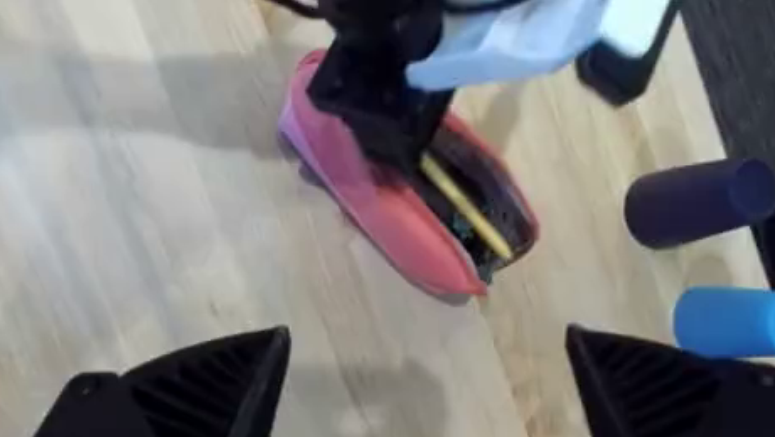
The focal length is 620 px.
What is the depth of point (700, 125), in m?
0.630
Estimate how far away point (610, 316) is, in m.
0.591
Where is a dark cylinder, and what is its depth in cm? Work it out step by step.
Location: (691, 201)
Endpoints: (693, 166), (710, 235)
Span in pixels = sqrt((710 - 693)^2 + (235 - 166)^2) = 71 px
Actual span: about 6.1 cm
Distance from the camera = focal length * actual span / span in pixels = 620 * 6.1 / 71 = 53.3 cm
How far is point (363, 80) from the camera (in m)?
0.341
